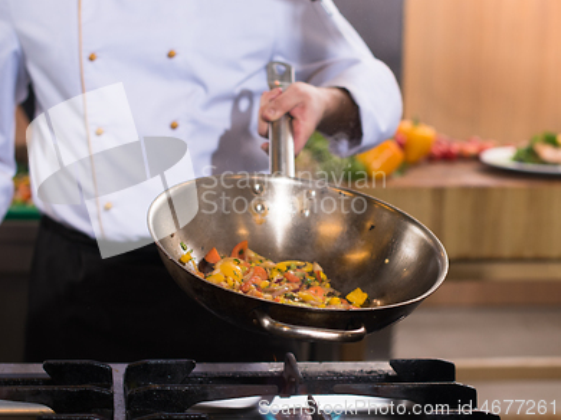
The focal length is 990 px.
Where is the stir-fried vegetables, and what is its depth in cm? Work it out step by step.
Position in the image: (272, 278)
Endpoints: (181, 256), (364, 301)
Span in pixels = √((364 - 181)² + (301 - 256)²) = 188 px
Actual span ≈ 21.6 cm
Distance from the camera = focal length · actual span / span in pixels = 990 · 21.6 / 188 = 113.7 cm
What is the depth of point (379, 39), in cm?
131.2
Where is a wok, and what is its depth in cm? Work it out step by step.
Position in the image: (304, 238)
Endpoints: (151, 209), (442, 281)
Span in pixels = √((442 - 151)² + (281 - 209)²) = 300 px
Actual span ≈ 35.4 cm
Distance from the camera = focal length · actual span / span in pixels = 990 · 35.4 / 300 = 116.8 cm
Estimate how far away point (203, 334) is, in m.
1.330
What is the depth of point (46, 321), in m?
1.372
